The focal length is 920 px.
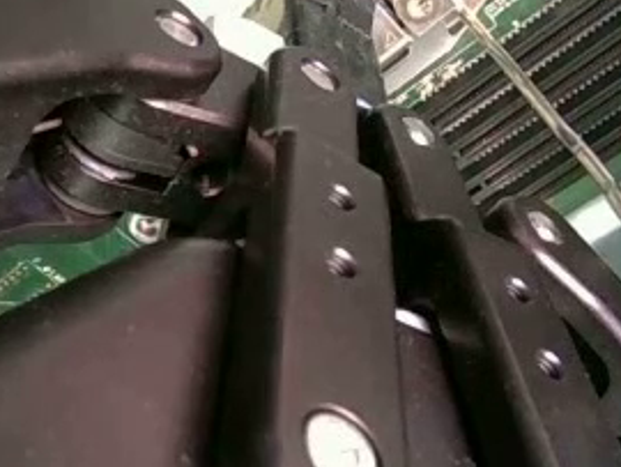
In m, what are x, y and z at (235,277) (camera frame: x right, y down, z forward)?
(-0.007, 0.004, 0.090)

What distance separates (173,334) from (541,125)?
0.14m

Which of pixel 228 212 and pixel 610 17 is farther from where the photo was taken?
pixel 610 17

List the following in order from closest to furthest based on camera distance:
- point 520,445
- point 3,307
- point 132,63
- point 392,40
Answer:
point 520,445, point 132,63, point 392,40, point 3,307

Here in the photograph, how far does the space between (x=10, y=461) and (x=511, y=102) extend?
0.512 feet

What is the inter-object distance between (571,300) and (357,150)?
0.03 m

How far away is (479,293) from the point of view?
100 mm

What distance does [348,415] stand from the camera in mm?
73

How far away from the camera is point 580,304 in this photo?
118 mm

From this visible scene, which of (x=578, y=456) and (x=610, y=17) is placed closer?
(x=578, y=456)

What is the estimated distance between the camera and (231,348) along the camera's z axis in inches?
3.17

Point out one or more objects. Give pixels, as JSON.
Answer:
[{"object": "bare rod", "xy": [557, 116]}]

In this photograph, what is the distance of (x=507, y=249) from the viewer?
0.11m

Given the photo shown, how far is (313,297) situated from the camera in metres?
0.08

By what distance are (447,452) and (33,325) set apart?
0.04 m

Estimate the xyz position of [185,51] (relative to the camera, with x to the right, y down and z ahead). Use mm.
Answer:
(-16, -23, 114)

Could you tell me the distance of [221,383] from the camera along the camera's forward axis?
0.256 feet

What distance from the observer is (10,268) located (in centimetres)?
22.2
